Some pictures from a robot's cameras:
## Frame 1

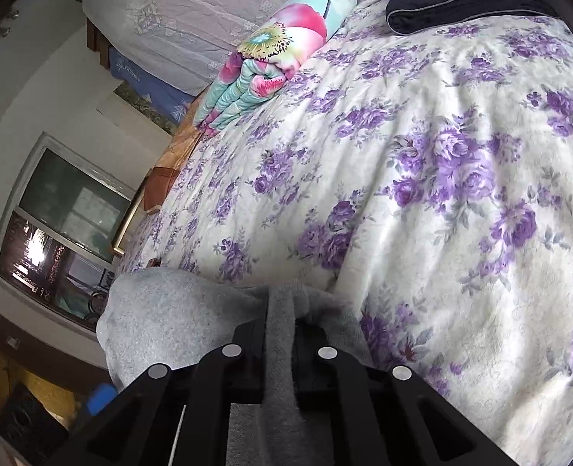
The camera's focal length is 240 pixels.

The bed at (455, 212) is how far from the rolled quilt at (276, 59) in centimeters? 34.5
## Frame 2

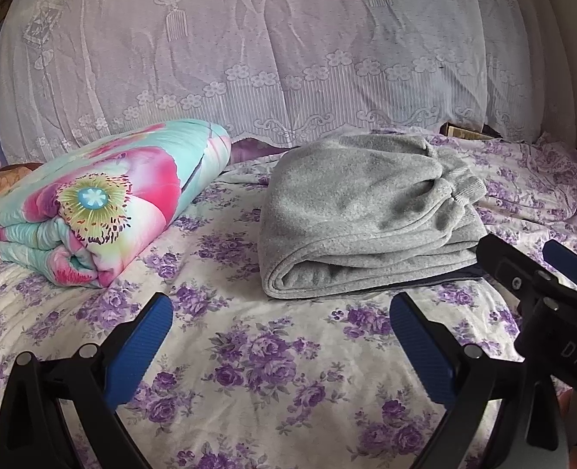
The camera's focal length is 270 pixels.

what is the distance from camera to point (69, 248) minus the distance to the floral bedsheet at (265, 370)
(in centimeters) 3.1
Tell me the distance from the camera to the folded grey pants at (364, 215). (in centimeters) 24.5
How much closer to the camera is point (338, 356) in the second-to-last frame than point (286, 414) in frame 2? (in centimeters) 7.2
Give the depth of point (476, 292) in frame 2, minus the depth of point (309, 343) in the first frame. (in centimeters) 14.3
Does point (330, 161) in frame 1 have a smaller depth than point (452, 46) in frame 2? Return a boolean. true
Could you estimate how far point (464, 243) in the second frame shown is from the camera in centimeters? 23.3
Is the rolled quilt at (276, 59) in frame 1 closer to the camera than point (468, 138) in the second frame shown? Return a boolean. true
